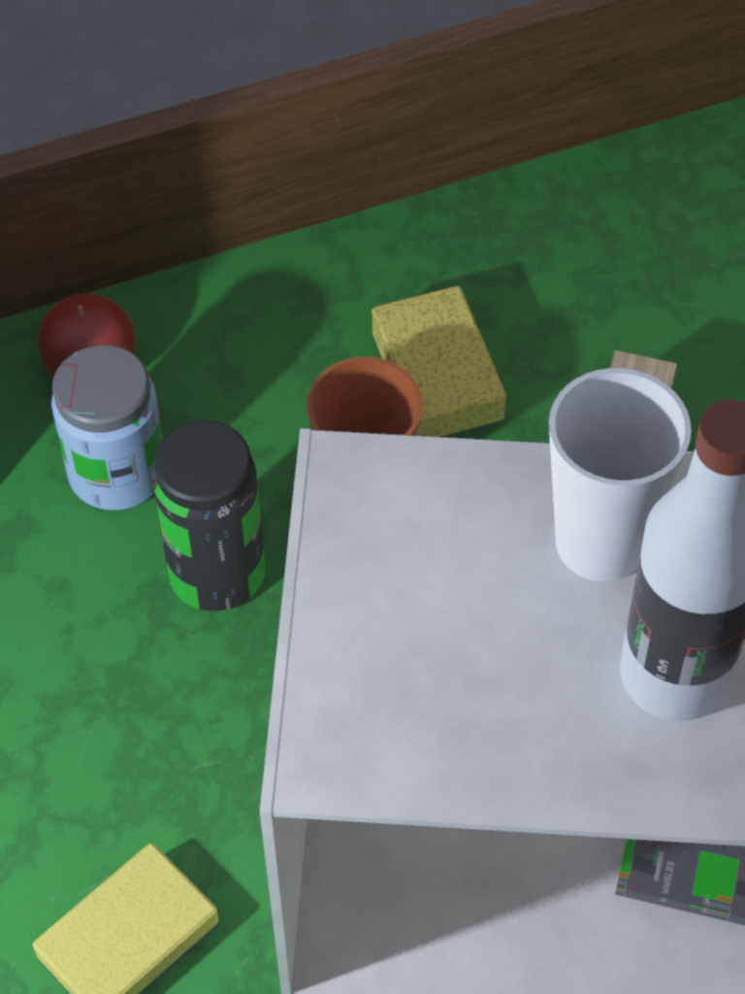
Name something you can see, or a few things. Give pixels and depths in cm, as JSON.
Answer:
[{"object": "bottle", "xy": [692, 579], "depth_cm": 104.0}]

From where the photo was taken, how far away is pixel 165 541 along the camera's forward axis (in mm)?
1460

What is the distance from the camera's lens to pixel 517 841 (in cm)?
141.5

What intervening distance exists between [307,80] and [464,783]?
0.626 m

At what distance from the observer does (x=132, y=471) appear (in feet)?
4.973

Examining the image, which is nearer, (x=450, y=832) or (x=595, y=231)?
(x=450, y=832)

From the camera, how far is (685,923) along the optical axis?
54.50 inches

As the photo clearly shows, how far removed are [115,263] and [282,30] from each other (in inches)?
49.06

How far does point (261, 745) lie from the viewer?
1.458 metres

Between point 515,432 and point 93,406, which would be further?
point 515,432

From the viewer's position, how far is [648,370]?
1553 mm

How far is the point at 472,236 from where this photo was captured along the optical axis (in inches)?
66.38

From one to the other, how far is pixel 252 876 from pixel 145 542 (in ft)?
0.861

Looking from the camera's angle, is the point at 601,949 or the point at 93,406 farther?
the point at 93,406

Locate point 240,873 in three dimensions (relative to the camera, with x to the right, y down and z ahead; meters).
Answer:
(-0.085, 0.240, 1.410)

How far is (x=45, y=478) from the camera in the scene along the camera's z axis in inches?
61.86

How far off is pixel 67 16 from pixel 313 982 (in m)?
1.763

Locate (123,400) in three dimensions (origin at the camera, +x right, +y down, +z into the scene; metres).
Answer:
(-0.166, -0.064, 1.471)
